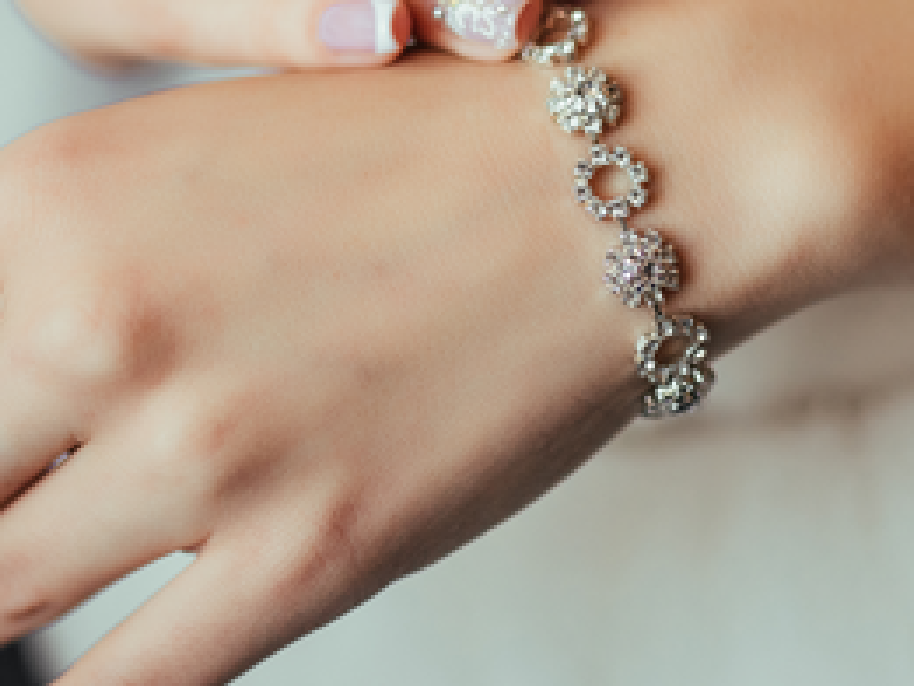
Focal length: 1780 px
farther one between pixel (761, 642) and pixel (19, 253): pixel (761, 642)
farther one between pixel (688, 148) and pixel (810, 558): pixel (810, 558)
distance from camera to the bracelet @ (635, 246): 0.246m
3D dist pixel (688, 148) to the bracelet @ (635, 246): 0.016m
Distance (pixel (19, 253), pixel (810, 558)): 0.144m
